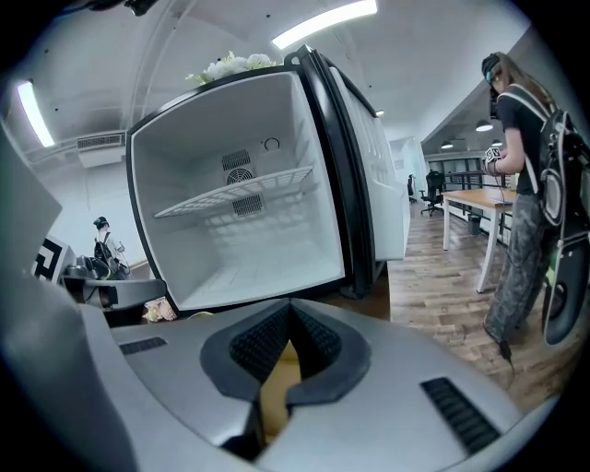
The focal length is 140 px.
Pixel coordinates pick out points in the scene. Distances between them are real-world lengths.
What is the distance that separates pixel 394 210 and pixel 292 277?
0.232 metres

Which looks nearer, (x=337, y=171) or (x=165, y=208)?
(x=337, y=171)

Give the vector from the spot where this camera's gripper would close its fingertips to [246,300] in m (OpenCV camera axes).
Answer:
(-0.085, 0.085, 0.149)

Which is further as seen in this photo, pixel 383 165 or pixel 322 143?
pixel 383 165

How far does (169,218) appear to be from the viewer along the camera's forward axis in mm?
281

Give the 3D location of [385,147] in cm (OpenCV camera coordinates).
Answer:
(32.6, -29.8, 38.8)

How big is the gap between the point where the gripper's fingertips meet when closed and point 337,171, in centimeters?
18.7

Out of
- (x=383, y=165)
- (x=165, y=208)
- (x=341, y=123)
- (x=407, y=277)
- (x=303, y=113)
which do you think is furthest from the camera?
(x=407, y=277)

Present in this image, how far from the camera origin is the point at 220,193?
9.90 inches

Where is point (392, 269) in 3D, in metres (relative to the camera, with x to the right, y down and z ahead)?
(1.168, 0.437, 1.398)

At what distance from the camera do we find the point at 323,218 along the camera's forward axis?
0.278 metres

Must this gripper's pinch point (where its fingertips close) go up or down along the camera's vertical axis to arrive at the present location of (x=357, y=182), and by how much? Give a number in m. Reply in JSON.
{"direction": "up", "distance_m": 0.125}

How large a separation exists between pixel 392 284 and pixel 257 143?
158.9 cm

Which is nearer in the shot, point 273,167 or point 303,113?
point 303,113

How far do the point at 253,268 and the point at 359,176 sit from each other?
338 mm

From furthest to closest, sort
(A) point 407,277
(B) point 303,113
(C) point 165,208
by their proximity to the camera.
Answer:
1. (A) point 407,277
2. (C) point 165,208
3. (B) point 303,113

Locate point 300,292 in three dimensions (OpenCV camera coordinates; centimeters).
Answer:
(1.5, 11.9, 26.1)

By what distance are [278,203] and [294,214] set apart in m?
0.061

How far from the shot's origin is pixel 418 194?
3.272 m

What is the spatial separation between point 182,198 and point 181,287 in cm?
25.3

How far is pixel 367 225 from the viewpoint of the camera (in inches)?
7.92

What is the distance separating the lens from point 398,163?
3.374m

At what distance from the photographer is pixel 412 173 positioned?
3.236m

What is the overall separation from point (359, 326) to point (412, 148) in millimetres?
5209

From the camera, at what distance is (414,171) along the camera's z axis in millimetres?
3179

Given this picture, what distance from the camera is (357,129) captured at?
178 mm

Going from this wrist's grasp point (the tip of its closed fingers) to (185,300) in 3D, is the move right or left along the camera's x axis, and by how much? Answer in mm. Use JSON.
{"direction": "left", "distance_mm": 246}
